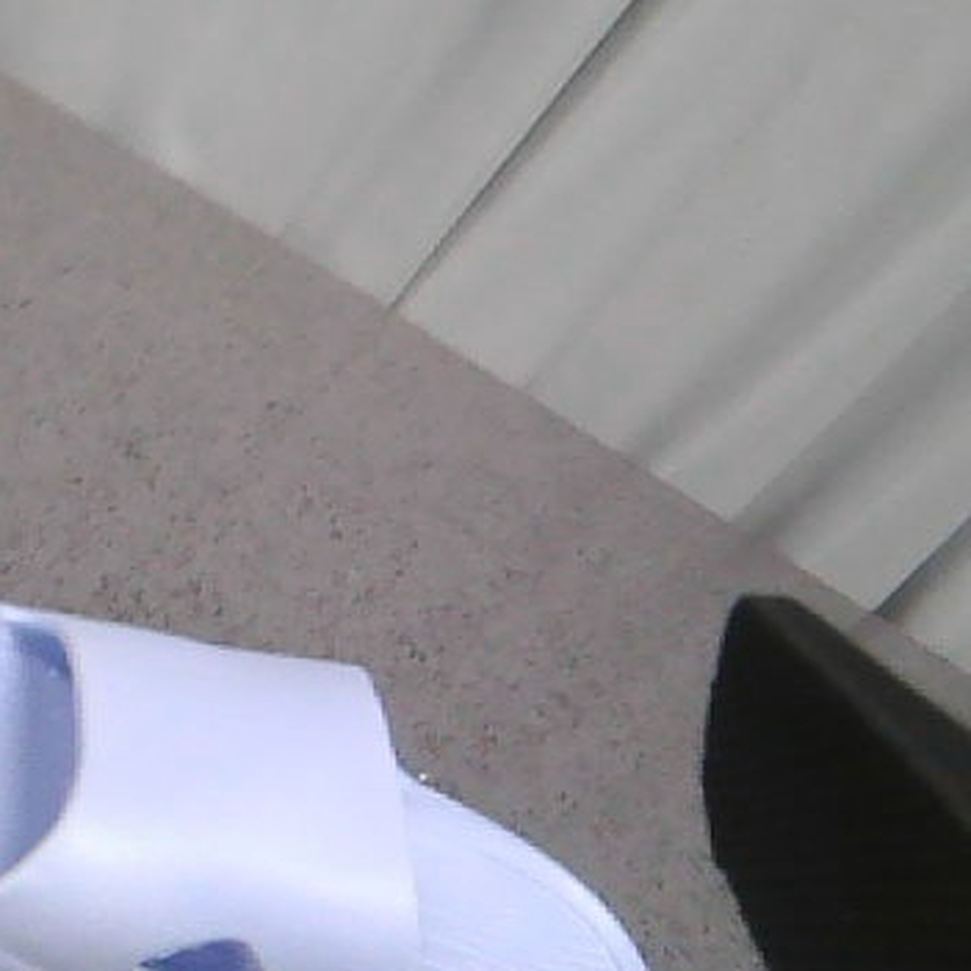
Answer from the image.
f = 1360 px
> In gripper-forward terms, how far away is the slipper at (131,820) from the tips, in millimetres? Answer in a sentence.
The slipper at (131,820) lies ahead of the gripper tips, along the gripper axis, by 118mm.
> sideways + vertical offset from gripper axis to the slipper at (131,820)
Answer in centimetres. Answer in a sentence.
The alignment correction needed for the slipper at (131,820) in gripper coordinates is 3.3cm left and 11.9cm down.
